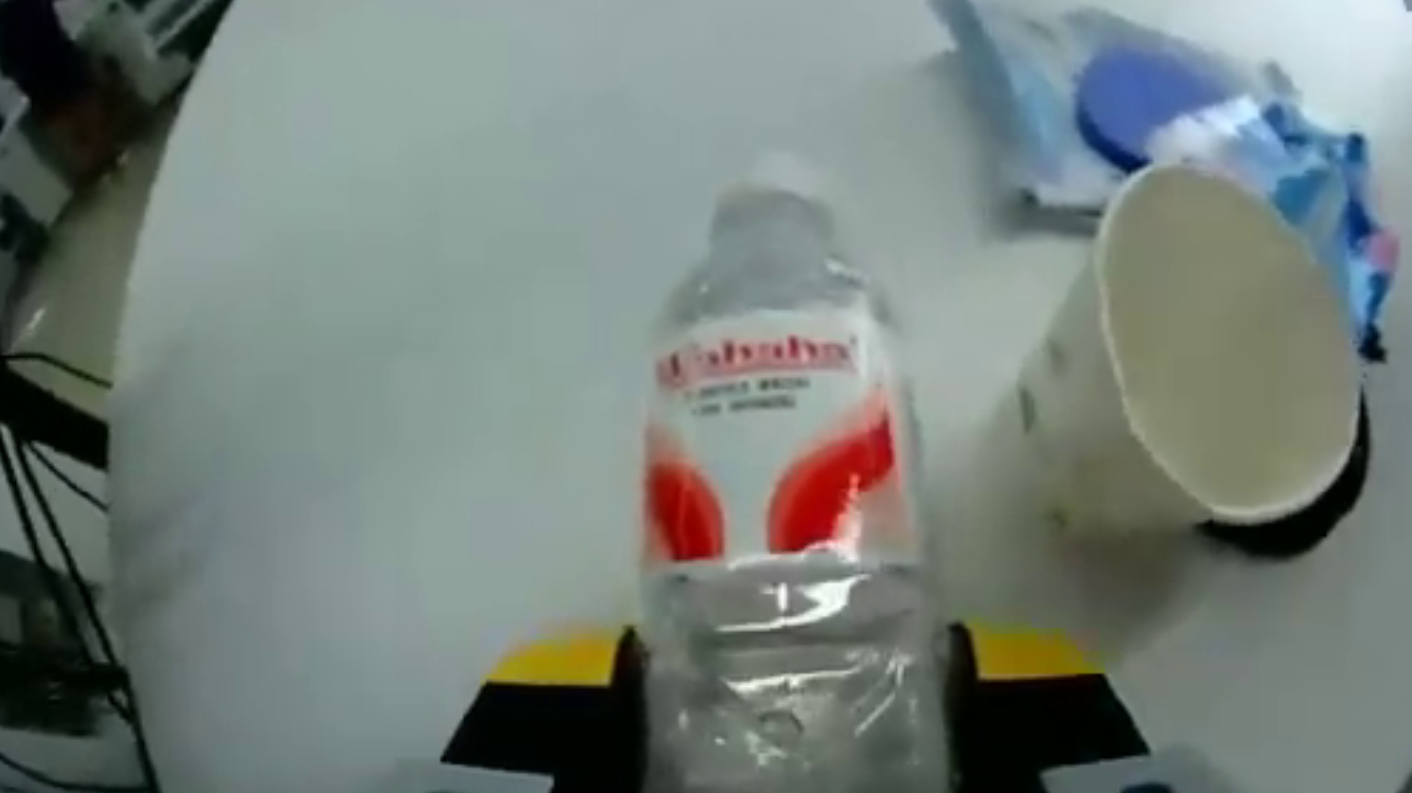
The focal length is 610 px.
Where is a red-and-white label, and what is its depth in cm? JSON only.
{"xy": [779, 424], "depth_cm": 9.6}
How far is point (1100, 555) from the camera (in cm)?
14.7
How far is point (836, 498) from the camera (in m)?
0.09
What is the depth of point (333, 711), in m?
0.13
